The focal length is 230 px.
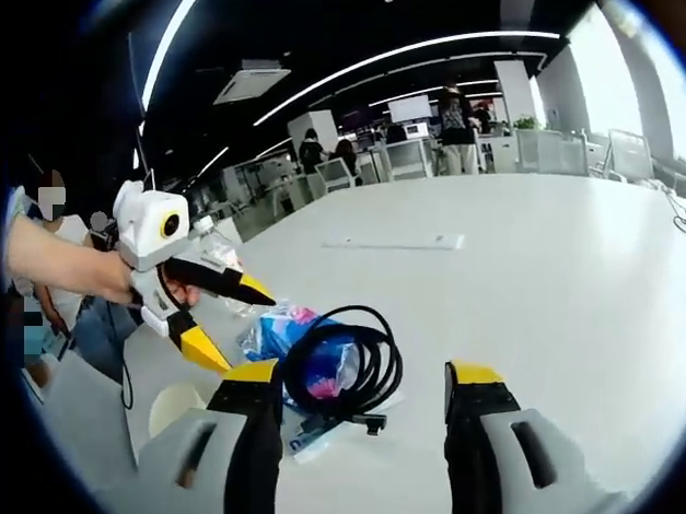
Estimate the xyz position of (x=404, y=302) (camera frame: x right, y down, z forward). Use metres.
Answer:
(0.075, 0.056, 0.272)

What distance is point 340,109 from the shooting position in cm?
494.0

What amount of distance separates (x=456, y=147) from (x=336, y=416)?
2.727 m

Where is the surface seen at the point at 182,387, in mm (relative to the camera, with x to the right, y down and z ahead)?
(-136, 106, 133)

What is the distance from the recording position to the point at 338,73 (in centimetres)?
323.1

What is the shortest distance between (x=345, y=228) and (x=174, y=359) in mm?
491

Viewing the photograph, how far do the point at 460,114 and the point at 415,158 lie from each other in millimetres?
747

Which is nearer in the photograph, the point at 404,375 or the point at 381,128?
the point at 404,375

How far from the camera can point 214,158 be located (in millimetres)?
4441

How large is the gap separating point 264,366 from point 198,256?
195 mm

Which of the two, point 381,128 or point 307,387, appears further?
point 381,128

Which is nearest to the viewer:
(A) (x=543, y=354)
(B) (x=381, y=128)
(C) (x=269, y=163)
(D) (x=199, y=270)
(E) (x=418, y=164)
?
(A) (x=543, y=354)

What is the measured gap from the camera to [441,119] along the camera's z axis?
6.728 feet

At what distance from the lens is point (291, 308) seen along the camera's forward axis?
0.890ft

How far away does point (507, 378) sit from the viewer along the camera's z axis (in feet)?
0.446

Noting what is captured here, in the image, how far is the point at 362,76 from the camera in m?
3.984

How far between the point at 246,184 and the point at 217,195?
753 mm

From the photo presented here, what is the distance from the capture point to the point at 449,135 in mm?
2093

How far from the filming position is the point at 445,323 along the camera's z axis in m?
0.220

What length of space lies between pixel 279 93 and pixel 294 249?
4.575 metres

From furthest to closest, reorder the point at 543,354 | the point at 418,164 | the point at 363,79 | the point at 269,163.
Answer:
the point at 269,163 > the point at 363,79 > the point at 418,164 > the point at 543,354

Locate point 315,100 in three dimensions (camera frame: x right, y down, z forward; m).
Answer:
(-0.728, -3.823, 4.651)

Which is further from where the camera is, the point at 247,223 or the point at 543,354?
the point at 247,223
